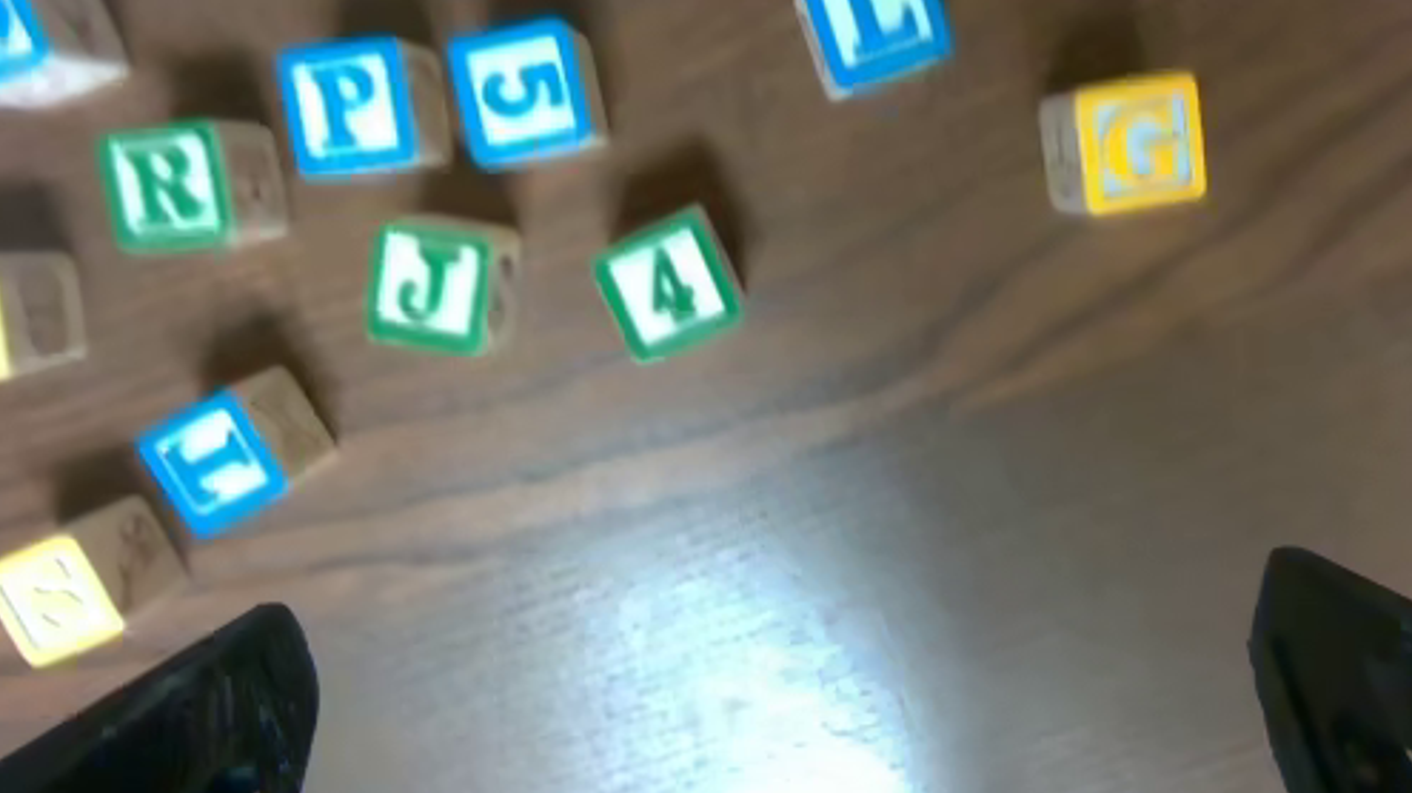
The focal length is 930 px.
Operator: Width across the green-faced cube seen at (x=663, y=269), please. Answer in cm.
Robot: 3.2 cm
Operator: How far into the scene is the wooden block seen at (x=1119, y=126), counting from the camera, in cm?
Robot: 22.4 cm
